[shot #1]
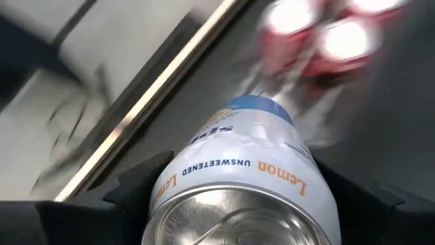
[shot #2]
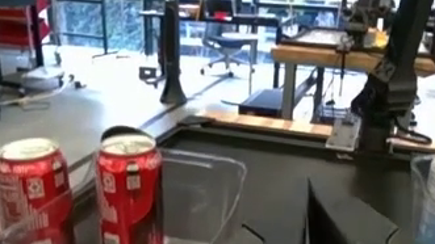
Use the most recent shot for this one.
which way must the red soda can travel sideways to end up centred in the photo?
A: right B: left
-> A
